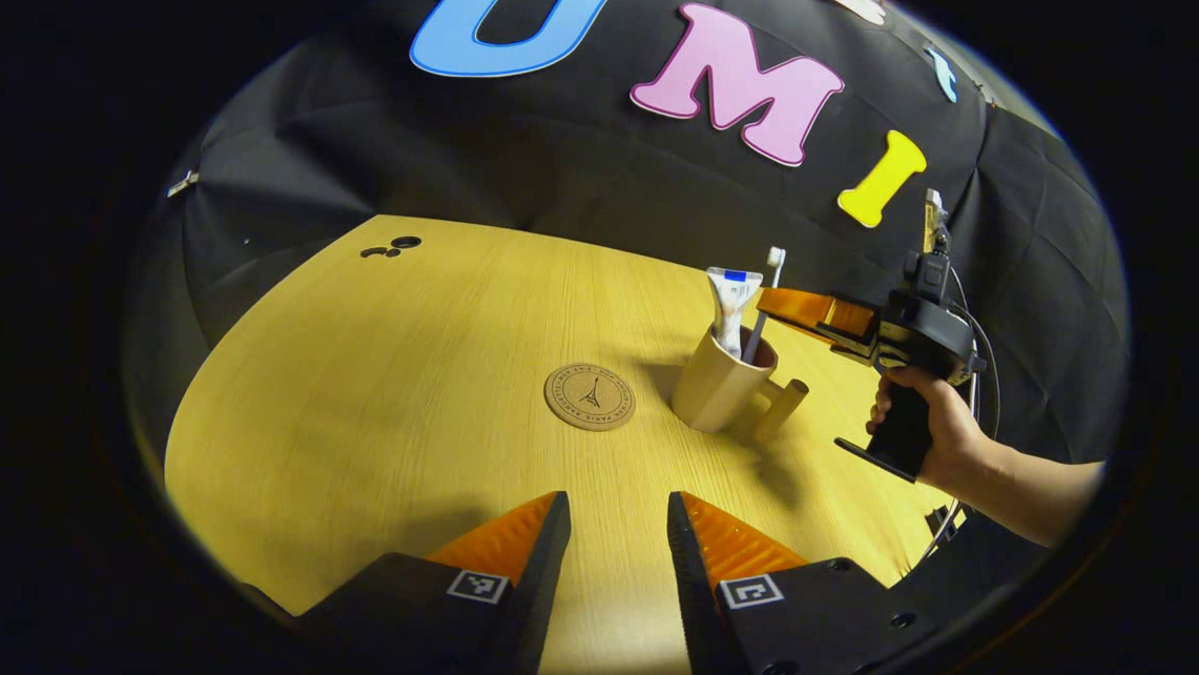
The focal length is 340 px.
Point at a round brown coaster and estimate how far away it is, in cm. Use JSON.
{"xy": [587, 395], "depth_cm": 31.9}
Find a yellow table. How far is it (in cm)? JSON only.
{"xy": [375, 383], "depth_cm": 24.2}
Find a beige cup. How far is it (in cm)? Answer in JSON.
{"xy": [714, 391], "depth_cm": 30.0}
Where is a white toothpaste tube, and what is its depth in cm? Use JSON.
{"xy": [732, 304], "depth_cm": 27.0}
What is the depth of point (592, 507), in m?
0.227
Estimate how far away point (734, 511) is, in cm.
25.5
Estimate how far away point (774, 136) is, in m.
0.440
